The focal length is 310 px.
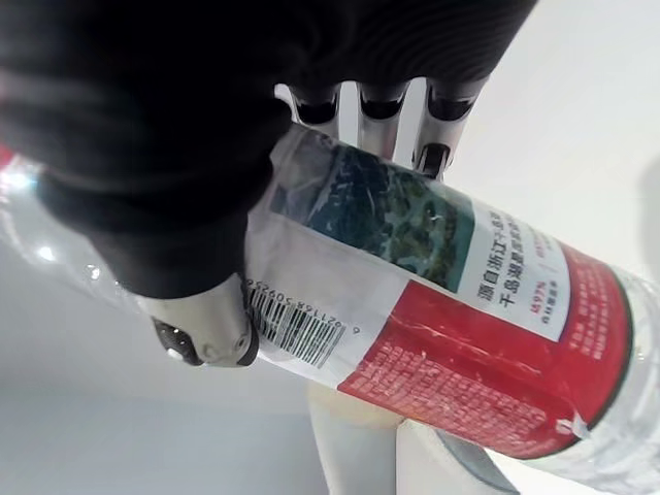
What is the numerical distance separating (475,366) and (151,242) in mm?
88

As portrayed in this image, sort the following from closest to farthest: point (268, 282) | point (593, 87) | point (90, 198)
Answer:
point (90, 198) → point (268, 282) → point (593, 87)

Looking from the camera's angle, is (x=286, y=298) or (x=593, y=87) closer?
(x=286, y=298)

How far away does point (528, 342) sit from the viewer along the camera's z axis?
90 millimetres

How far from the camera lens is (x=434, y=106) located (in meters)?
0.101

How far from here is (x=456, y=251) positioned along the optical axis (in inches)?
3.71

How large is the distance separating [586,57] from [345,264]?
30.7 cm

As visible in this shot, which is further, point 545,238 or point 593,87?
point 593,87

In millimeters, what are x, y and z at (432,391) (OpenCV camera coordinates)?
(34, 40, 93)

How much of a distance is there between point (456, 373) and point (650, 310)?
0.227ft

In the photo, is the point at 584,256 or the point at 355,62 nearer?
the point at 355,62

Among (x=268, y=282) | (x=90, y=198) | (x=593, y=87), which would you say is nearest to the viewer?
(x=90, y=198)

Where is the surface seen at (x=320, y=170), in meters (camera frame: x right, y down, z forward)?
(0.000, -0.027, 0.095)

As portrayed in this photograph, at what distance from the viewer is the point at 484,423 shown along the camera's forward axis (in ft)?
0.313

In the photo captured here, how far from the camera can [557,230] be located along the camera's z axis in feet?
0.851

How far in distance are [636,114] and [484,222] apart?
205 mm

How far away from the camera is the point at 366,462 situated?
1.045 metres

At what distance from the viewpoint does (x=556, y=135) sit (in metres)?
0.272

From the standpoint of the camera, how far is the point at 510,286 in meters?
0.093

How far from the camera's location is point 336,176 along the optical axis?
0.095 meters

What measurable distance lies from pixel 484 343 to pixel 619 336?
44mm

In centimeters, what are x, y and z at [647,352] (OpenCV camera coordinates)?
(10.0, 2.9, 9.3)
